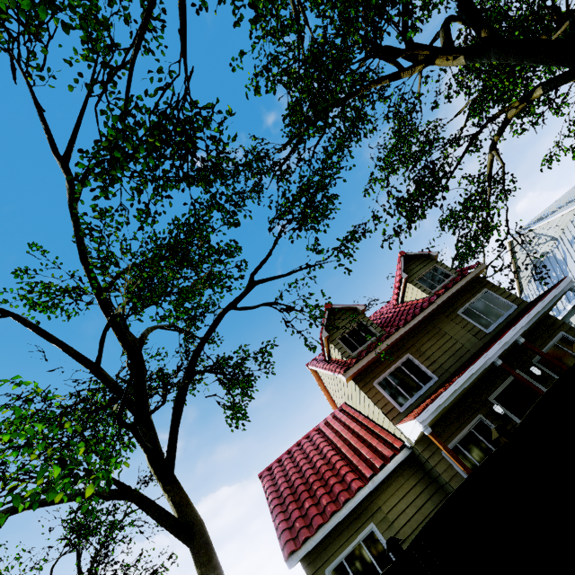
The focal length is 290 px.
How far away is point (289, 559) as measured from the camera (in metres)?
8.70

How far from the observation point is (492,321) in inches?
474

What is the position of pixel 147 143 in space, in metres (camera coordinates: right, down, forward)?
(-2.80, -2.89, 5.75)

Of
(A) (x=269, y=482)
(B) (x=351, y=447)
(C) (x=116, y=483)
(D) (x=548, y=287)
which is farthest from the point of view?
(D) (x=548, y=287)

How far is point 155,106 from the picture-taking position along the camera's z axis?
7402 millimetres

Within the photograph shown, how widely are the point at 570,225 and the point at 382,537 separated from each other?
2390cm

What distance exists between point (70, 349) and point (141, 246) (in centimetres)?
520

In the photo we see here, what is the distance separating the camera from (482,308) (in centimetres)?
1249

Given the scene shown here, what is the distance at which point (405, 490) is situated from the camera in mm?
9625

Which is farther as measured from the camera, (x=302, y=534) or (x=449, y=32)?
(x=449, y=32)

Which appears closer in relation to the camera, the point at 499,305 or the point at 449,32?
the point at 449,32

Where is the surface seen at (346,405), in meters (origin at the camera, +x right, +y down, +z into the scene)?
(2.92, 5.86, 14.26)

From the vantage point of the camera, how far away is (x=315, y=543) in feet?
29.0

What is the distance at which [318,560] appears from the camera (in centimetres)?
893

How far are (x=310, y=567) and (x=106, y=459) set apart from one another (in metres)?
8.05

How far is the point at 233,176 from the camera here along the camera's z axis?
14898 mm

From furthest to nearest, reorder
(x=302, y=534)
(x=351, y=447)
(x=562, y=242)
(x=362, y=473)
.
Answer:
1. (x=562, y=242)
2. (x=351, y=447)
3. (x=362, y=473)
4. (x=302, y=534)

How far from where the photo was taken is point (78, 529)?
53.5 ft

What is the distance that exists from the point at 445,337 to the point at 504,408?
3055 mm

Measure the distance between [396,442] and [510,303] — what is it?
25.5 ft

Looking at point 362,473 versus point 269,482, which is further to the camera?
point 269,482

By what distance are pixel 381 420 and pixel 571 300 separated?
62.0 feet

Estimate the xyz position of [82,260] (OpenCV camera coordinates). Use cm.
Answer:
(-721, -93, 1010)
